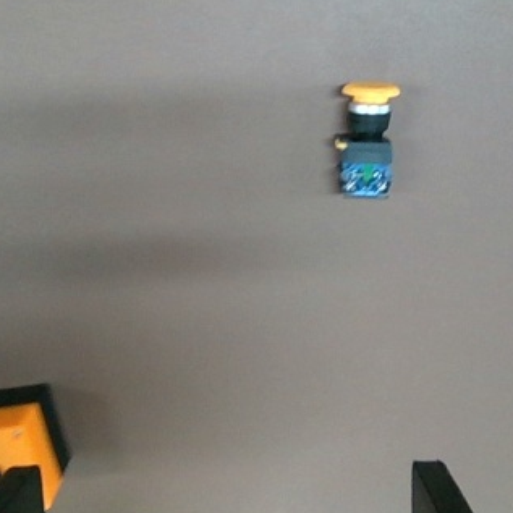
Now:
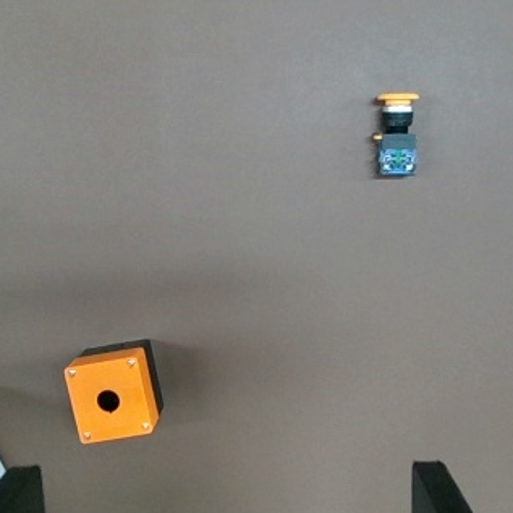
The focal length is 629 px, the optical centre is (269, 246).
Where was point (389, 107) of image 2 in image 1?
[358, 106]
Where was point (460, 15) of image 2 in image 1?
out of view
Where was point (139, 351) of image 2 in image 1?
[32, 409]
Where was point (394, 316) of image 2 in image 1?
[353, 358]
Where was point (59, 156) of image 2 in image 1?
out of view
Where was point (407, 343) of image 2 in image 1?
[368, 389]
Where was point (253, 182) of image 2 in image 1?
[174, 194]
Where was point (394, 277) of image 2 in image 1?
[355, 314]
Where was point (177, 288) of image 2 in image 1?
[80, 324]
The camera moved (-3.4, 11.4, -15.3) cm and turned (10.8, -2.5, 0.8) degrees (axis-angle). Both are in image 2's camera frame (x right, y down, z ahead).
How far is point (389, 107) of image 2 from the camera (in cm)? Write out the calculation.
In image 1: (358, 106)
Lens distortion: small
With the camera's turn undone = (358, 106) rotated by (-10.8, 2.5, -0.8) degrees = (383, 225)
Parallax in y = 225 - 107 = 118 px
Pixels from centre = 225 - 246 = -21 px
Depth = (focal length × move down - pixels from centre × move ahead) / parallax = (629 × 11.4 - (-21) × (-15.3)) / 118 = (7170.6 - 321.3) / 118 = 6849.3 / 118 = 58.0 cm
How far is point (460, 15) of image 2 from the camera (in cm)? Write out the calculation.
In image 1: out of view, so can't triangulate
Estimated depth ≈ 59.5 cm
